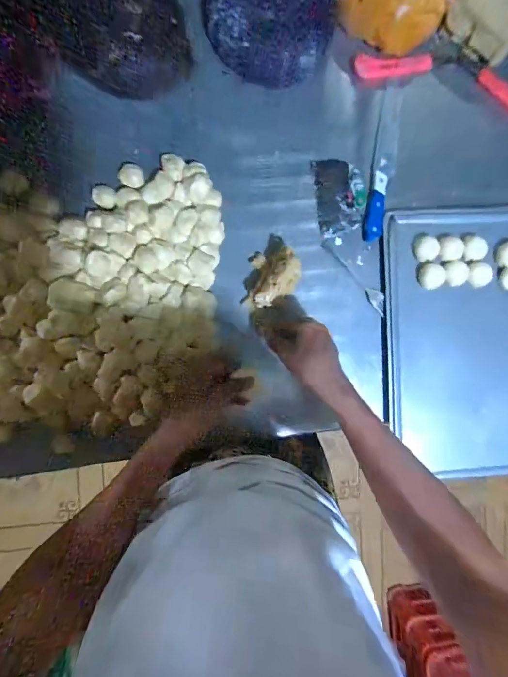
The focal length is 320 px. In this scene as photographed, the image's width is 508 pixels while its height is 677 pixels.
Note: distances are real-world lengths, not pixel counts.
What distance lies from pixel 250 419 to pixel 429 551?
0.294 meters

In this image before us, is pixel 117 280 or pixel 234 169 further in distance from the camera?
pixel 234 169

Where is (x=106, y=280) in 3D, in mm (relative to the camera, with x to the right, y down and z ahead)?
(-221, -87, 486)

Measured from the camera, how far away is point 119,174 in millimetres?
505

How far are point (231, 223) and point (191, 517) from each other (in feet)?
1.423

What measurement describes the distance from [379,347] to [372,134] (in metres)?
0.360

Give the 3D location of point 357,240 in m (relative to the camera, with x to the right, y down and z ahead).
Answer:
(0.176, -0.166, 0.550)

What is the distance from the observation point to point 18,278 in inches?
18.46

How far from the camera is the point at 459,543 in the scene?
1.038ft

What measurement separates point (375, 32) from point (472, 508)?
6.161 feet

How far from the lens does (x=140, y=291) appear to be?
48.4cm

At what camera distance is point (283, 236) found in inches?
21.79

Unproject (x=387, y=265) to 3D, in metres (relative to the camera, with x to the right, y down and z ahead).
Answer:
(0.226, -0.124, 0.549)

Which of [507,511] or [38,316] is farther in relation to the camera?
[507,511]

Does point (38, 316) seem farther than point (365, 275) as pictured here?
No

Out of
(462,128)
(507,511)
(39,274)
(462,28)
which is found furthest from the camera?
(507,511)

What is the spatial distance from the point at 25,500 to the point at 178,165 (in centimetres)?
176.6

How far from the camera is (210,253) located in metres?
0.515

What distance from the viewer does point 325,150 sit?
545 mm

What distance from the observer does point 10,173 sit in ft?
1.563

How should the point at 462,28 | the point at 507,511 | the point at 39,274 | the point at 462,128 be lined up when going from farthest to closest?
the point at 507,511 → the point at 462,128 → the point at 462,28 → the point at 39,274

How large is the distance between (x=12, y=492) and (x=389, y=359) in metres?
1.796

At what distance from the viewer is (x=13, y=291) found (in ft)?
1.543
